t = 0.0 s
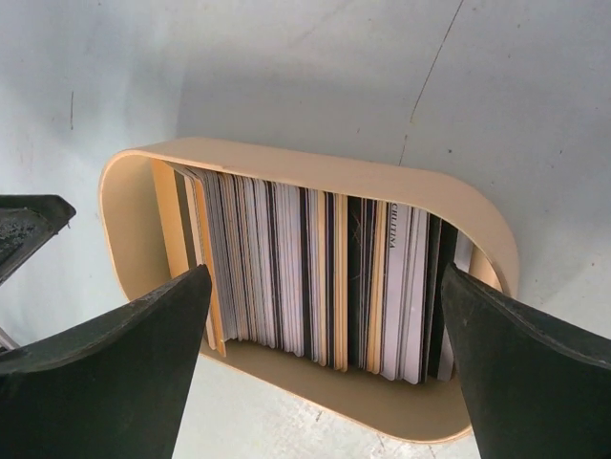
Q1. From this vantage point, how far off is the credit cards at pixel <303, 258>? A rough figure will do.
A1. 17 centimetres

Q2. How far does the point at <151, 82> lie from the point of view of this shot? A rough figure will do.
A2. 22 centimetres

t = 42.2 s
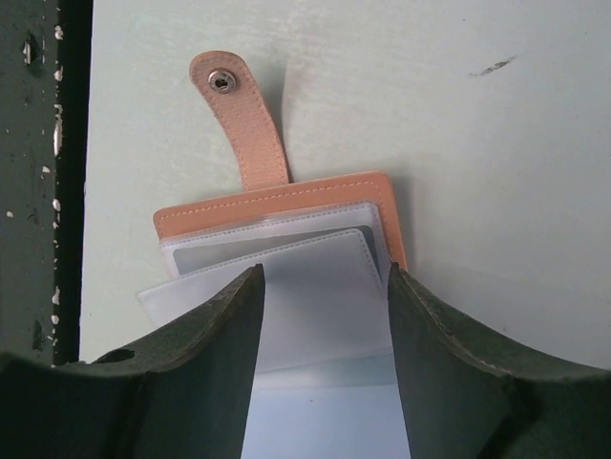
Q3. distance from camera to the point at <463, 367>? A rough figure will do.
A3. 7 centimetres

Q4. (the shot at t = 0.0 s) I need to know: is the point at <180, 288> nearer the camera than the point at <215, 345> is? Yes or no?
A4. yes

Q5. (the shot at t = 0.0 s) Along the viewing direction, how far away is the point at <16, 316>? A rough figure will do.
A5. 43 centimetres

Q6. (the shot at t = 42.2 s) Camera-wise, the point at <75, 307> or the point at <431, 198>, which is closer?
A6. the point at <431, 198>

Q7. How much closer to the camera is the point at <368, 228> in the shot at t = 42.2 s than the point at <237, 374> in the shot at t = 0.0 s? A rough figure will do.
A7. 13 centimetres

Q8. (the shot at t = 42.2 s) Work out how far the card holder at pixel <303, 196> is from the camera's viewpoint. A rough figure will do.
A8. 15 centimetres

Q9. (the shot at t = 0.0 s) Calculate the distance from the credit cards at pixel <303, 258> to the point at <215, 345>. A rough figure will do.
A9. 6 centimetres

